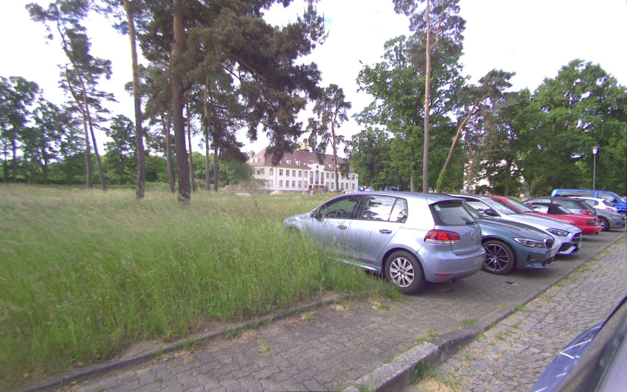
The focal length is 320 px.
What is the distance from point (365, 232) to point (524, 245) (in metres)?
3.14

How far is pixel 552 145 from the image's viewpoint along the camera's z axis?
63038mm

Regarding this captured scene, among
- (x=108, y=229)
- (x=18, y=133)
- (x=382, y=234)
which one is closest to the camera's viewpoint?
(x=108, y=229)

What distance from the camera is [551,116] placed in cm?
6184

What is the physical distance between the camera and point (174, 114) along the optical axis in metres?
12.2

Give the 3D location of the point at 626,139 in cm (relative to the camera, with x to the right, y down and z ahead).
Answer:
(5476, -877, 5605)

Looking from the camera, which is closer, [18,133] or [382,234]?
[382,234]

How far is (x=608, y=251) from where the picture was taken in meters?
9.09

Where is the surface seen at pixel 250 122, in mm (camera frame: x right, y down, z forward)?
(-2085, -2369, 11525)

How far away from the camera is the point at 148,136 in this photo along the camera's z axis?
5085cm

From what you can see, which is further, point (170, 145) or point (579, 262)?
point (170, 145)

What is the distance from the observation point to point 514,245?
241 inches

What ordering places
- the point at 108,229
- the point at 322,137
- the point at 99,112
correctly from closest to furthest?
the point at 108,229, the point at 99,112, the point at 322,137

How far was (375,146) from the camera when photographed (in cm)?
7817

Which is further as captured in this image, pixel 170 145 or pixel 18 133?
pixel 18 133

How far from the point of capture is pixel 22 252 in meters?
3.25

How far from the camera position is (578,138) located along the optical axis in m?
57.6

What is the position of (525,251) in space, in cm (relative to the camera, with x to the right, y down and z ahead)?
(394, 103, 593)

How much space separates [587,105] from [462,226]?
239ft

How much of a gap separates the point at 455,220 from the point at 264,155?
5926mm

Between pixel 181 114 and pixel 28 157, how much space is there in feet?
299

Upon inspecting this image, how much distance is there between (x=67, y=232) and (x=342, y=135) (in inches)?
2454

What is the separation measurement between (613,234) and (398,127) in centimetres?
4014
